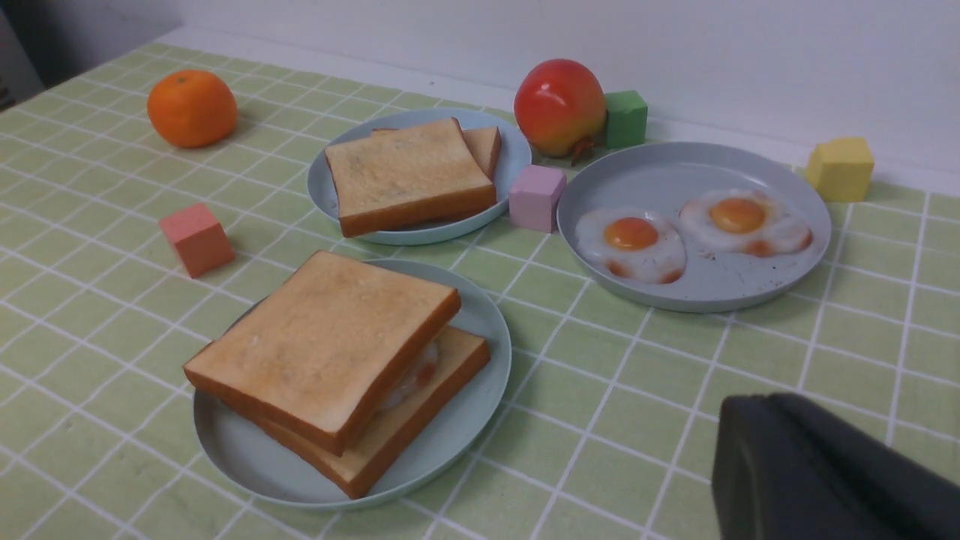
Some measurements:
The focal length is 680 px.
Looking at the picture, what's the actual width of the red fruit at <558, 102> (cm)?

About 7.5 cm

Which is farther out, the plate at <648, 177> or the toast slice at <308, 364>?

The plate

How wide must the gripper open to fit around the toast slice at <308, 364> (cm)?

About 11.5 cm

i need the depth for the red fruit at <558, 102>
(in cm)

About 53.7 cm

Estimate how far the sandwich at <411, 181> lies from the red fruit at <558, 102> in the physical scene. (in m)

About 0.132 m

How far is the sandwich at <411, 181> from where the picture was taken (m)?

About 0.518 m

